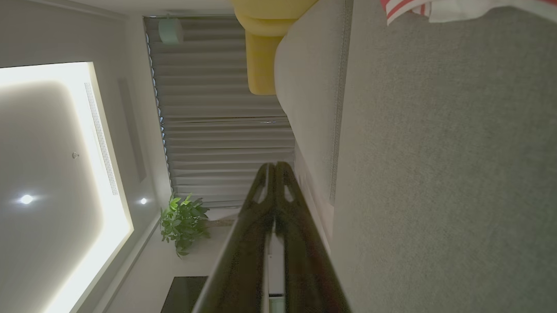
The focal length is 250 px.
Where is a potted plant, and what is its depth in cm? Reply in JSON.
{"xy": [182, 224], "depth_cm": 328.7}
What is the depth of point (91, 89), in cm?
265.7
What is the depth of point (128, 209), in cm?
331.4
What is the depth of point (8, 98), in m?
1.87
